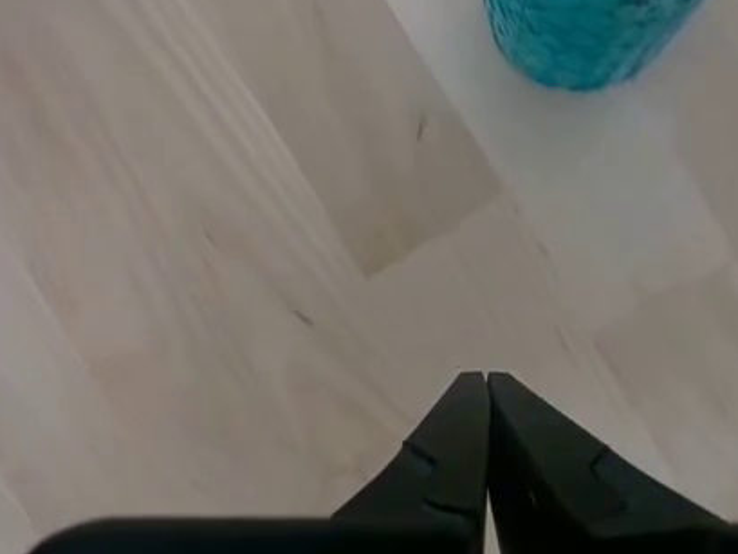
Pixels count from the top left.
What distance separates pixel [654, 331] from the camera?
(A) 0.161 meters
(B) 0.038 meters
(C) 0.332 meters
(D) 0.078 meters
(A) 0.161 meters
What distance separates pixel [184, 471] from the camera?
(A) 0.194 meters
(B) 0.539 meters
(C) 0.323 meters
(A) 0.194 meters
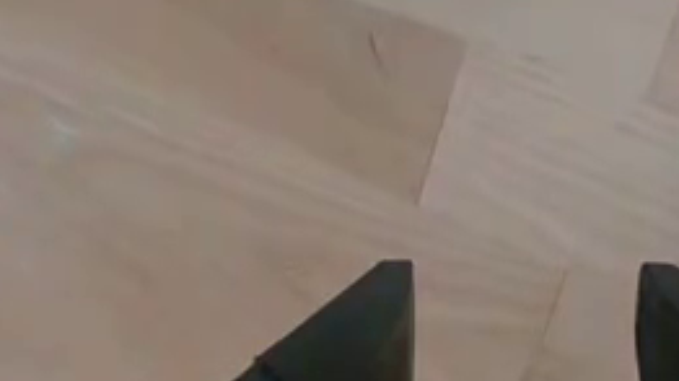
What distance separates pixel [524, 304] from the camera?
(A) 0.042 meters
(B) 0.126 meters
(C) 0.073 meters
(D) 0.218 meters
(D) 0.218 meters
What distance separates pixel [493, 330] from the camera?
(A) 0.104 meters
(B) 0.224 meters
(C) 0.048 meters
(B) 0.224 meters
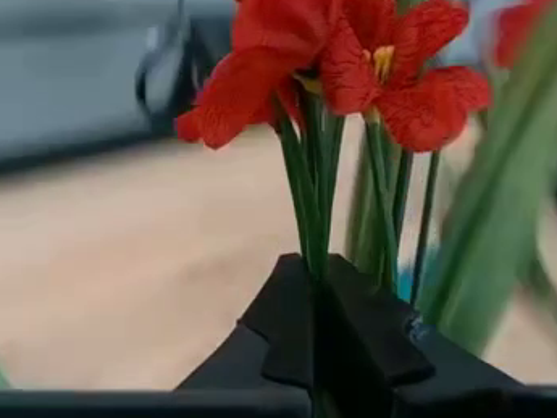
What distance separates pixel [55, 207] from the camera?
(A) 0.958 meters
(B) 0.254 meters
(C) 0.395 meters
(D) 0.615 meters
(C) 0.395 meters
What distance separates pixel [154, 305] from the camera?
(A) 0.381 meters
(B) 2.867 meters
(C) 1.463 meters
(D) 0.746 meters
(A) 0.381 meters
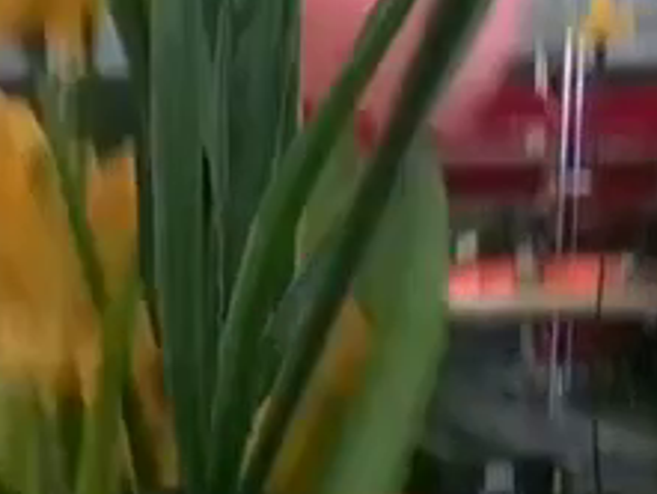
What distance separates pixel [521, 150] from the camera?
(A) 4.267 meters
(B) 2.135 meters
(A) 4.267 meters
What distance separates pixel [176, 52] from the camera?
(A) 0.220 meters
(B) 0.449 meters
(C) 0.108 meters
(C) 0.108 meters
